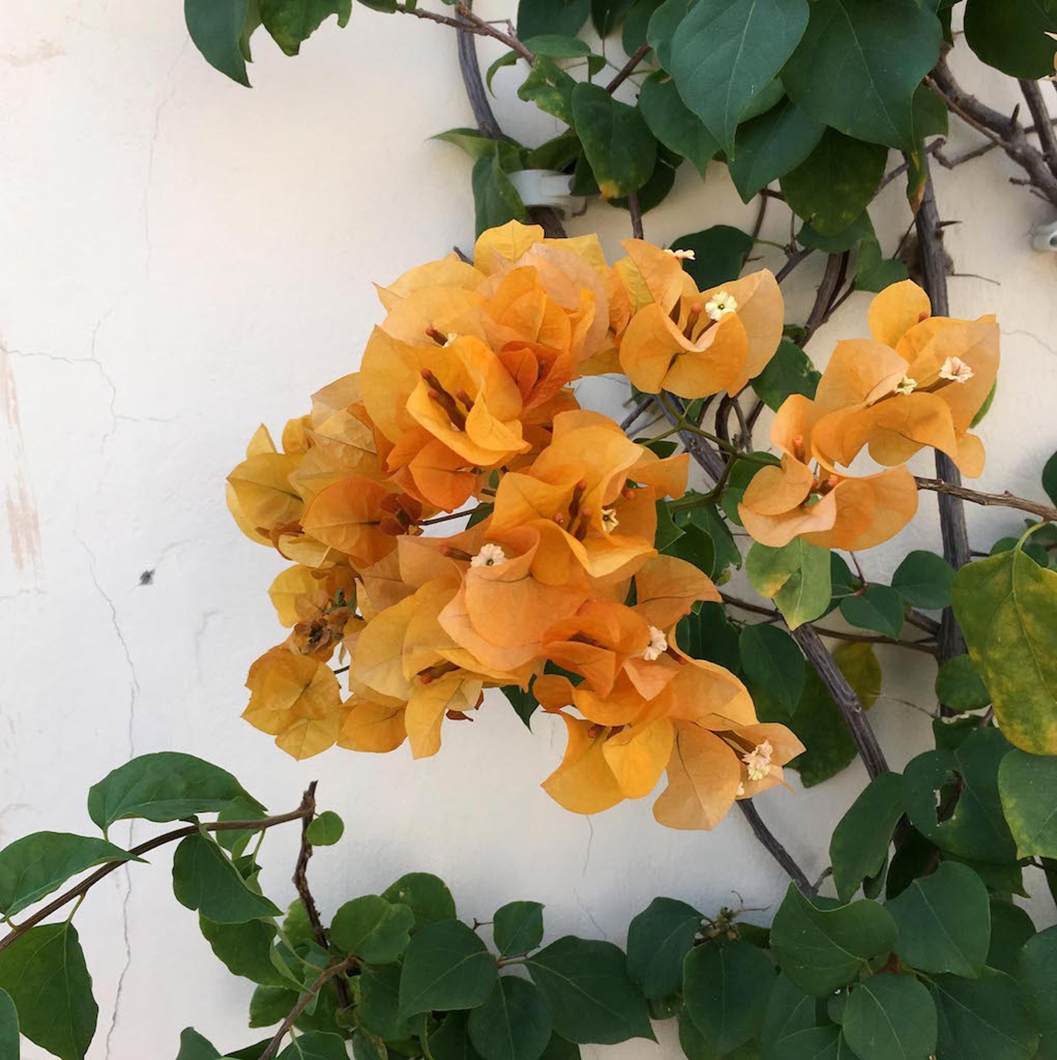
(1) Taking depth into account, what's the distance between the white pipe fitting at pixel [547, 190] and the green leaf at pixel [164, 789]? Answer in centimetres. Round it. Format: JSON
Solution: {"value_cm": 24}
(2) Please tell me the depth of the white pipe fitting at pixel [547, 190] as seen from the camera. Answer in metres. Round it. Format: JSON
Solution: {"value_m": 0.51}
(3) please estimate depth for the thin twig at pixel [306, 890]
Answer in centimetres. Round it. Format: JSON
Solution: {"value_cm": 47}
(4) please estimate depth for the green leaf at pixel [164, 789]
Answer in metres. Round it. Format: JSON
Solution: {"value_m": 0.39}
